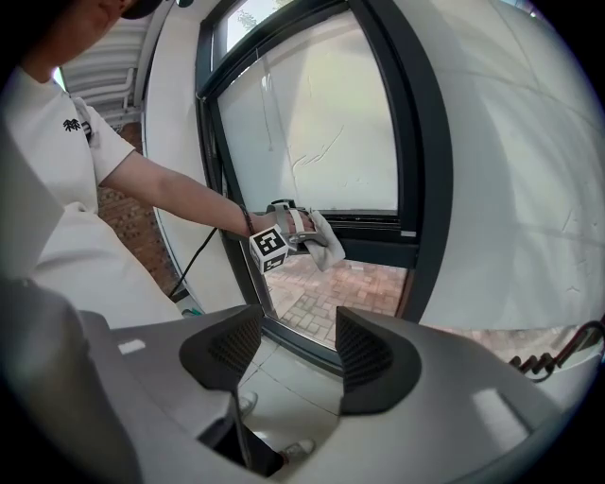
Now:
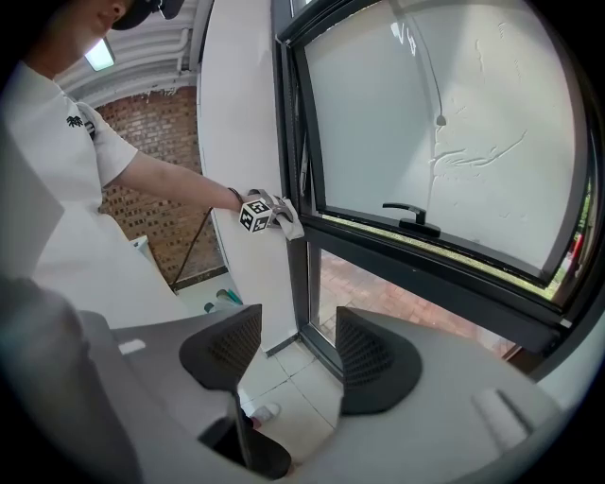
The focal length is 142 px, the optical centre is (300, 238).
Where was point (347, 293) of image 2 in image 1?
[300, 287]
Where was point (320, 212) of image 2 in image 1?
hidden
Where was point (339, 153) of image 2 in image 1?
[245, 175]
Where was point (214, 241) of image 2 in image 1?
[170, 267]
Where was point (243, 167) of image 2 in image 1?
hidden
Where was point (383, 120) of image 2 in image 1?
[262, 150]
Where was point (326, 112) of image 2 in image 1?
[233, 148]
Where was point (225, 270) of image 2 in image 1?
[186, 294]
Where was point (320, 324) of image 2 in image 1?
[279, 317]
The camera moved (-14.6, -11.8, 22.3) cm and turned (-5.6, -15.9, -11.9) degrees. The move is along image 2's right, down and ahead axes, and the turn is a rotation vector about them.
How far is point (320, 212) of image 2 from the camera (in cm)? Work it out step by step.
Same point in image 1: hidden, so can't triangulate
Depth by eye ≈ 56.4 cm
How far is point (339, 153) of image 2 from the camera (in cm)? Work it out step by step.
Same point in image 1: (245, 175)
Lens distortion: too large to triangulate
Depth by eye ≈ 43.2 cm
